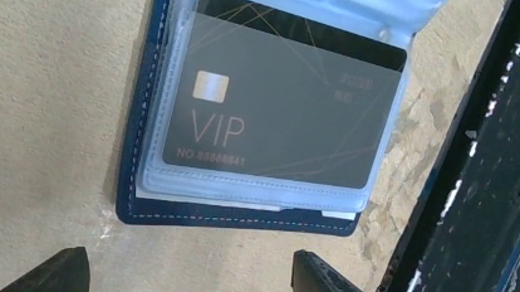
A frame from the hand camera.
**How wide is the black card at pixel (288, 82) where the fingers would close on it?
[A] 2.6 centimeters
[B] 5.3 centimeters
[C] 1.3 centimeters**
[B]

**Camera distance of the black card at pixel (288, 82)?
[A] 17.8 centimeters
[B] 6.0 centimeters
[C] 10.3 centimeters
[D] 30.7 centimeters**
[A]

